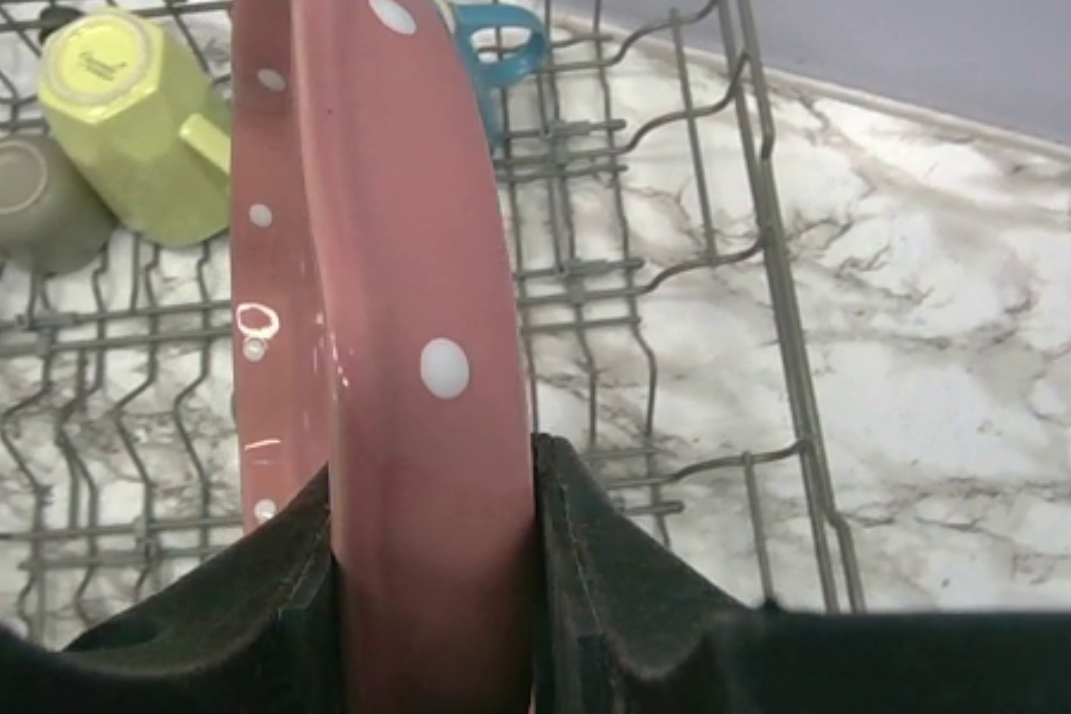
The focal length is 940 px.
Please work out how wide the yellow mug is. Use centimeters. Roughly is fine. Say it as you would aloud. eight centimetres
How long would the yellow mug be if I held it up to a ruler in centimeters? Roughly is fine. Say it as you would aloud. twelve centimetres
